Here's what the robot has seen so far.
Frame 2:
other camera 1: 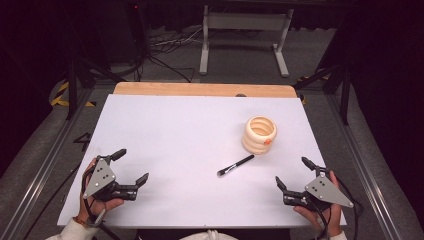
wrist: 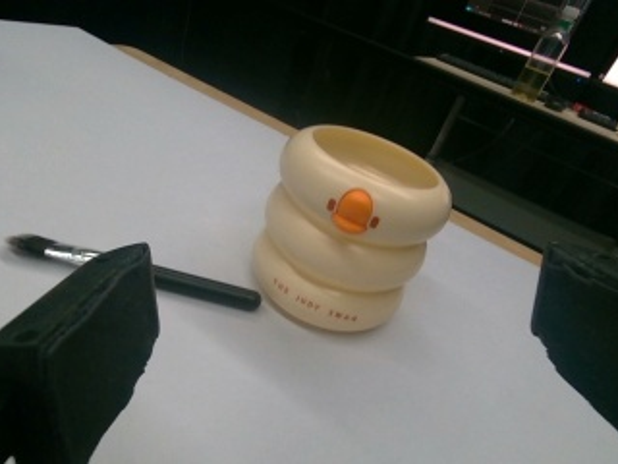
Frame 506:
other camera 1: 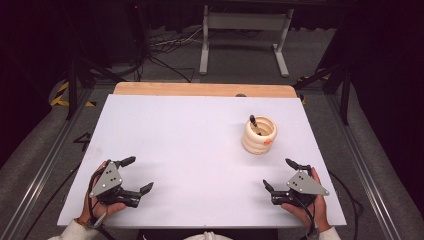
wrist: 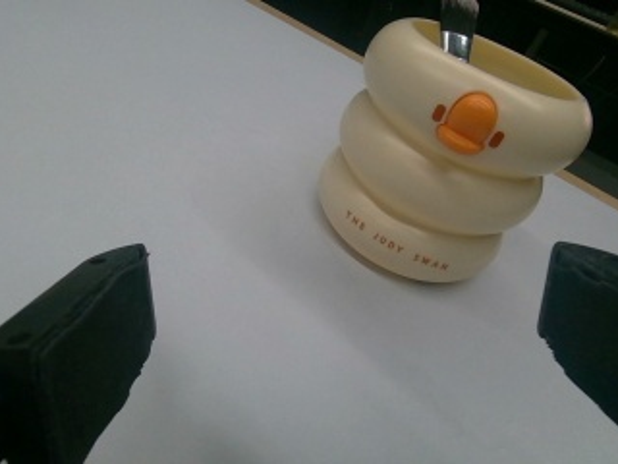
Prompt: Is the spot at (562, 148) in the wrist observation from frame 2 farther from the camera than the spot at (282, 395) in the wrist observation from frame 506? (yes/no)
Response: Yes.

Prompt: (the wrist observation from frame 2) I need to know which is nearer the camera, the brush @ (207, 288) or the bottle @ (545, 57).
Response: The brush.

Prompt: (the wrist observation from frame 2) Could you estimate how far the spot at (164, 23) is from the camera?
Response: Around 1.423 meters.

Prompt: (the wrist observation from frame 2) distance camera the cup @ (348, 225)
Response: Around 0.206 meters.

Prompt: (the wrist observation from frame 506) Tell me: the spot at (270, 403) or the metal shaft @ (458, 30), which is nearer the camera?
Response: The spot at (270, 403).

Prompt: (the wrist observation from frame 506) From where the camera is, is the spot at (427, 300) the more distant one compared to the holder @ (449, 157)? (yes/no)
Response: Yes.

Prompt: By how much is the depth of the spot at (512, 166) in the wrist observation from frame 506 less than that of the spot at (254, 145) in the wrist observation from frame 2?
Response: 0.301 meters.

